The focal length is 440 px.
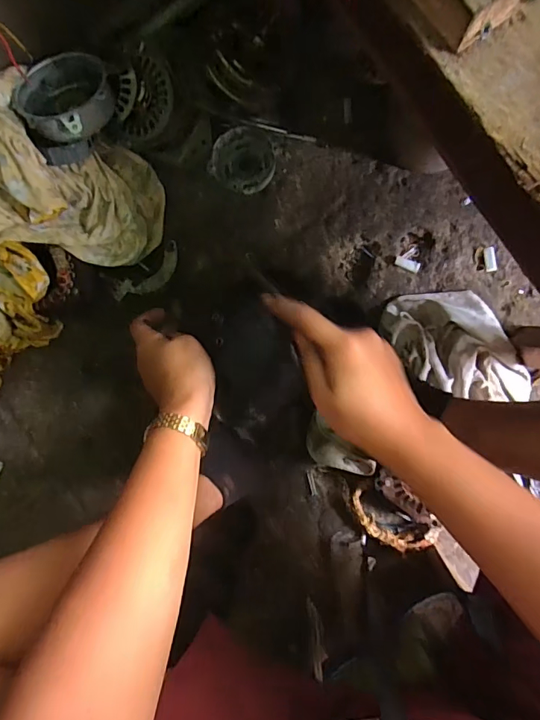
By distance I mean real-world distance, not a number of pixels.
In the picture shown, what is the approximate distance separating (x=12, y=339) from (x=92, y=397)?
135 millimetres

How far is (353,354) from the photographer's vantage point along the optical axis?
1.063ft

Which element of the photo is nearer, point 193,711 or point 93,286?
point 193,711

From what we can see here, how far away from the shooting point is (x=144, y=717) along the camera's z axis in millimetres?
251

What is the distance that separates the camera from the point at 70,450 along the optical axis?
2.213ft

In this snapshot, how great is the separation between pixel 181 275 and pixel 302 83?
295 mm

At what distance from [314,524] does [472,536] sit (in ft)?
1.242

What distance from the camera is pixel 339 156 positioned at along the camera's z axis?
600 mm

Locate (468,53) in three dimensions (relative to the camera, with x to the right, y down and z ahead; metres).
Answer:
(0.122, -0.188, 0.273)

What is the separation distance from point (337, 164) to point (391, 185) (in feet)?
0.258

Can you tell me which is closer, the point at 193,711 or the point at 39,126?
the point at 193,711

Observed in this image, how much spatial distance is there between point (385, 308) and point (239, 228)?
23.1 cm

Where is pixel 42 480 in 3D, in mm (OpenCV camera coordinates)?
(-350, 186, 685)

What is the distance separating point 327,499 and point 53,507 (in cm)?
42.8

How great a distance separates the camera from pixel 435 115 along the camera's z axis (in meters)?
0.341

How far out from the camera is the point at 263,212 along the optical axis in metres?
0.616

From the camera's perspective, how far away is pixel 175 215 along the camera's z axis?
62.0cm

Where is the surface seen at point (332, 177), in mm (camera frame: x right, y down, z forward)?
(85, -249, 604)

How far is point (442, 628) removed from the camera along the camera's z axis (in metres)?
0.440

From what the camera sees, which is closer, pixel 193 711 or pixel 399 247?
pixel 193 711

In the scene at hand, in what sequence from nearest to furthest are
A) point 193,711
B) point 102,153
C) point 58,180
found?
point 193,711
point 58,180
point 102,153

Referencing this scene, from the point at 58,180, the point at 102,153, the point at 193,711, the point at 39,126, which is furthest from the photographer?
the point at 102,153

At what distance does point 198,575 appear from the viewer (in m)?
0.595
